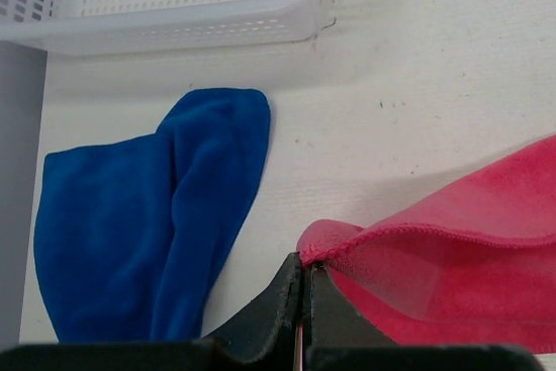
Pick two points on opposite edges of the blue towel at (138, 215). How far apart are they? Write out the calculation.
Real span ≈ 16.5 cm
Edge pixels: (37, 215), (246, 215)
Apparent span = 246 - 37 = 209 px
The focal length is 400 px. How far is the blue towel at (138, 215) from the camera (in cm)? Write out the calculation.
Depth = focal length × real span / apparent span = 400 × 16.5 / 209 = 31.6 cm
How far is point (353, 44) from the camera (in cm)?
34.3
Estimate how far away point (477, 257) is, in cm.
27.8
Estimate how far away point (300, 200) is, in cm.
33.2
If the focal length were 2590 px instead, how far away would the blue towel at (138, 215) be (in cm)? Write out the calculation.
Depth = focal length × real span / apparent span = 2590 × 16.5 / 209 = 204.5 cm
